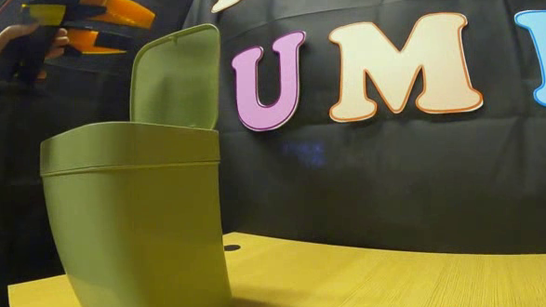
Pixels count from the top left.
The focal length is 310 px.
<question>Which is the more faraway one, the surface at column 212, row 58 or the surface at column 227, row 212? Reply in plain English.</question>
<answer>Between the surface at column 212, row 58 and the surface at column 227, row 212, the object deeper in the scene is the surface at column 227, row 212.</answer>
<question>Depth to the surface at column 308, row 299, please. Roughly is fine. Reply in plain English.</question>
<answer>From the lens, the surface at column 308, row 299 is about 439 mm away.</answer>
<question>Is the surface at column 191, row 119 or the surface at column 241, row 261 the nearer one? Reply in plain English.</question>
<answer>Of the surface at column 191, row 119 and the surface at column 241, row 261, the lower depth value goes to the surface at column 191, row 119.</answer>
<question>In three-dimensional space, how far apart are the surface at column 227, row 212 and the surface at column 308, row 299? Roughly is fine. Reply in plain English.</question>
<answer>The distance of the surface at column 227, row 212 from the surface at column 308, row 299 is about 629 mm.</answer>
<question>How much distance separates the camera from the surface at column 354, row 126? Roughly is fine. Reply in plain English.</question>
<answer>The surface at column 354, row 126 is at a depth of 716 mm.</answer>
